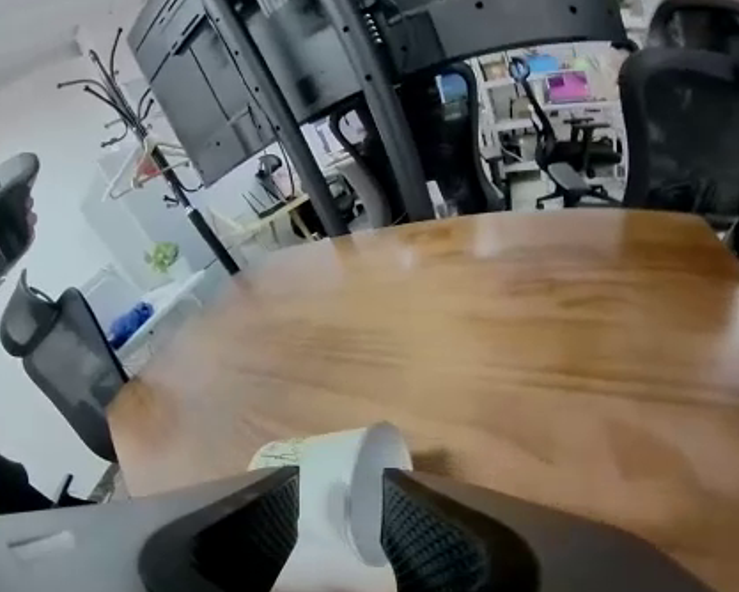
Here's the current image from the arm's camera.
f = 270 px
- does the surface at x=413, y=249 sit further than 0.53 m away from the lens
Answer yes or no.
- no
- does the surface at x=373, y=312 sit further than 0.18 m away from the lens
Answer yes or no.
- yes
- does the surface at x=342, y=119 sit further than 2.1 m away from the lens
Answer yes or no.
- no
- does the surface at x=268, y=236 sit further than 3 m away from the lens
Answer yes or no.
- no
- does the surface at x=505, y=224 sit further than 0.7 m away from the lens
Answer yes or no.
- no
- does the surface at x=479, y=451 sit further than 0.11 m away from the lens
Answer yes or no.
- yes
